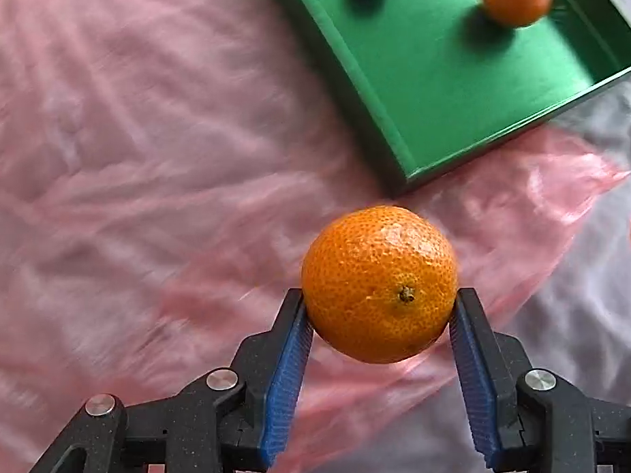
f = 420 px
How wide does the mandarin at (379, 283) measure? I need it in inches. Around 1.7 inches, I'd say.
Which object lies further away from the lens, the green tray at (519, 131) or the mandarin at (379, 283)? The green tray, by depth.
